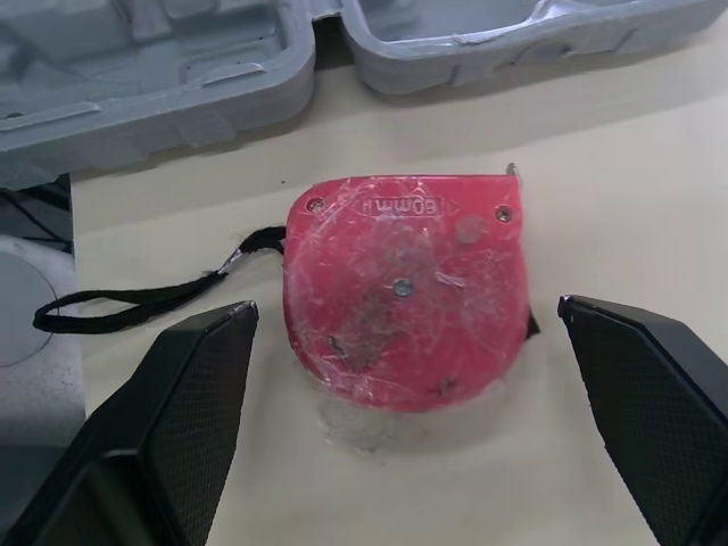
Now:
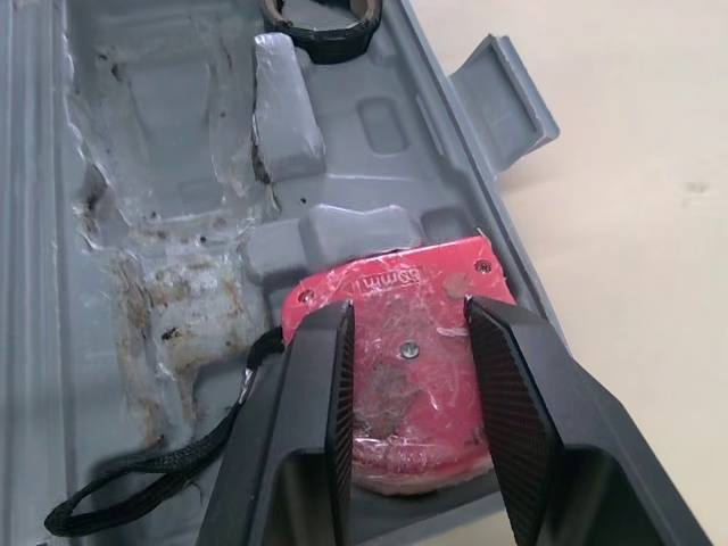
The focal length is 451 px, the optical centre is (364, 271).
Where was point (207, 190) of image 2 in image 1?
out of view
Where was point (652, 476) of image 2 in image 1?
on the gripper
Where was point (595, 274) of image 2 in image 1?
out of view
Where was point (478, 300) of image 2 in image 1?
on the gripper
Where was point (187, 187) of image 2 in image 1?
out of view
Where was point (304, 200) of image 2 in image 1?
out of view
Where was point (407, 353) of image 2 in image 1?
moved
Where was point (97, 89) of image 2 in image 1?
out of view
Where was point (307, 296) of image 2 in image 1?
moved
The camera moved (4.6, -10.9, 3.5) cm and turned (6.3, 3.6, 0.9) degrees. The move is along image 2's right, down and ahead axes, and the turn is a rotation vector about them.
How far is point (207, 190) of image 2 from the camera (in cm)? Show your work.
In image 1: out of view, so can't triangulate
Depth by eye ≈ 13.8 cm
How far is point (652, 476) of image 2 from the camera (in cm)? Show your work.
In image 1: it moves with the camera, so can't triangulate
Depth by eye ≈ 5.5 cm
